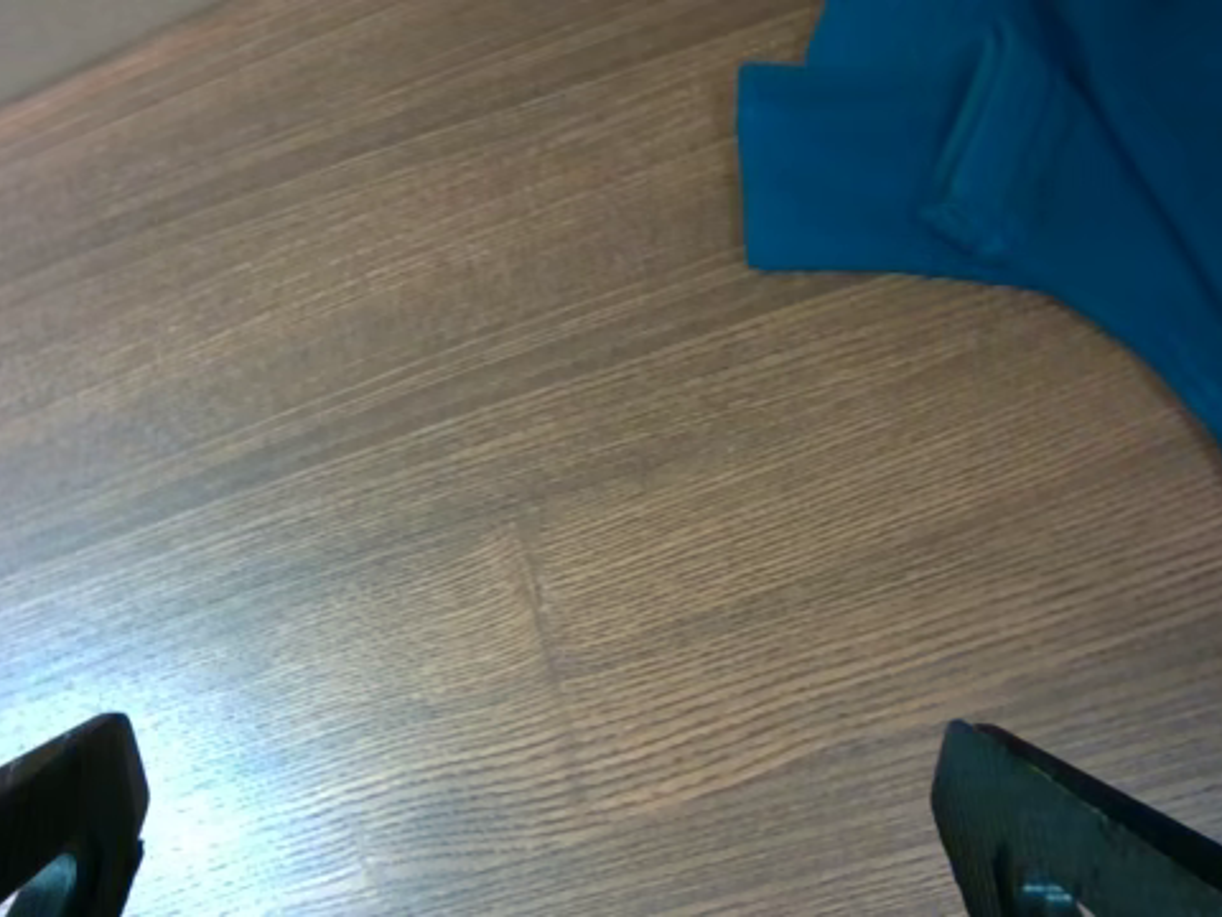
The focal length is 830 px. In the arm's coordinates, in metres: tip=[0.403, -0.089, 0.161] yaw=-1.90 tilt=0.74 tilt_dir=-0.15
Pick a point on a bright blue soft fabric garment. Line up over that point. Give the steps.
Bright blue soft fabric garment: at (1106, 154)
Where the gripper would land: (651, 730)
Gap right in the picture: about 0.157 m
Gap up in the picture: about 0.181 m
Picture right, in the arm's axes = (cos(yaw), sin(yaw)) = (cos(-1.90), sin(-1.90)) = (-0.323, -0.946)
Picture up, in the arm's axes = (-sin(yaw), cos(yaw)) = (0.946, -0.323)
Move = gap right * picture right + gap up * picture up = 0.157 * (-0.323, -0.946) + 0.181 * (0.946, -0.323) = (0.121, -0.207) m
New position = tip + move = (0.403, -0.089) + (0.121, -0.207) = (0.524, -0.296) m
Distance to move = sqrt(0.121^2 + (-0.207)^2) = 0.240 m
Lined up before moving (within 0.02 m)? 0.240 >= 0.02, so no
